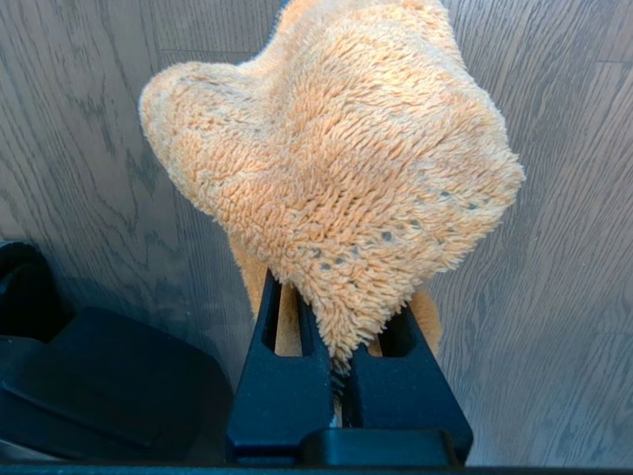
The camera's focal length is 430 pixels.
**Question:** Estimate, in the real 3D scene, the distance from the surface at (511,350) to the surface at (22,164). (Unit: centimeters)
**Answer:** 50.0 cm

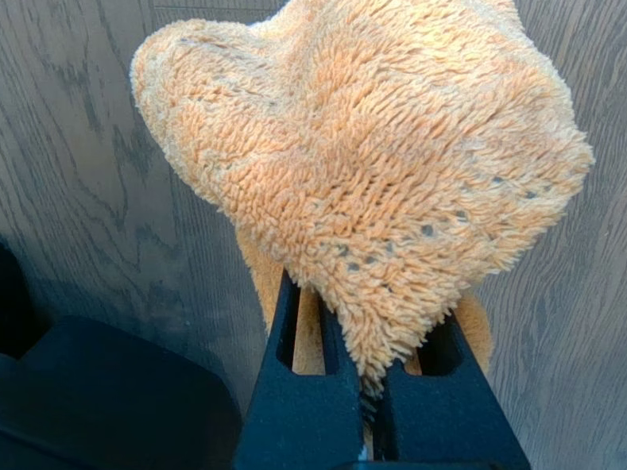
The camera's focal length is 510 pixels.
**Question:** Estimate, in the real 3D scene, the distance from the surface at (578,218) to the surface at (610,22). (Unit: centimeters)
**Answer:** 12.4 cm

